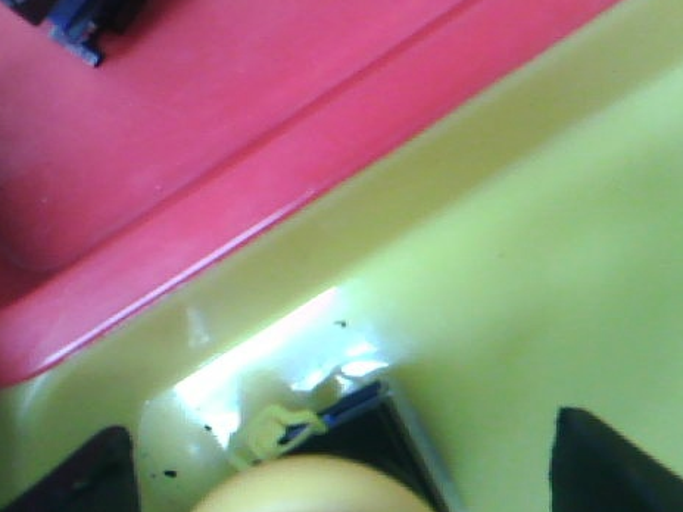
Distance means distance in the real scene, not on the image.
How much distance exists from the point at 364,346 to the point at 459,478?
0.033 meters

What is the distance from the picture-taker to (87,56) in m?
0.167

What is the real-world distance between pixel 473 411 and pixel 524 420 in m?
0.011

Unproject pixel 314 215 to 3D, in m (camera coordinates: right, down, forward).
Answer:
(-0.005, -0.008, 0.142)

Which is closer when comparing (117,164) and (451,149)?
(451,149)

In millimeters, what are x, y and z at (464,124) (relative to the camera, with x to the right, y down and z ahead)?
(24, -26, 141)

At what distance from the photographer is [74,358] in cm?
13.7

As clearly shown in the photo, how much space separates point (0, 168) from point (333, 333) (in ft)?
0.289

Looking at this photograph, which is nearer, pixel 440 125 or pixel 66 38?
pixel 440 125

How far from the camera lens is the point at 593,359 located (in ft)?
0.481

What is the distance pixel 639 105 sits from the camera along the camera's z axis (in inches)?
5.86

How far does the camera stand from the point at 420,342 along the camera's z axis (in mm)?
150

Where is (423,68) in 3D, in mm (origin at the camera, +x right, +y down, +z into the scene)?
(14, -32, 126)

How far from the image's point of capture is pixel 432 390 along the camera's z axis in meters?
0.150

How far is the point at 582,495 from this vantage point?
0.339 feet

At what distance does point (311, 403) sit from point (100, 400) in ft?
0.140

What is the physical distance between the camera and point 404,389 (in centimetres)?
15.0

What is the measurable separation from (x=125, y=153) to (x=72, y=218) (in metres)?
0.019

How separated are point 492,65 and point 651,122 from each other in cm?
4.4

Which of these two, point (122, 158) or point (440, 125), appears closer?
point (440, 125)

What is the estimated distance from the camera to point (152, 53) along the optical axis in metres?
0.169
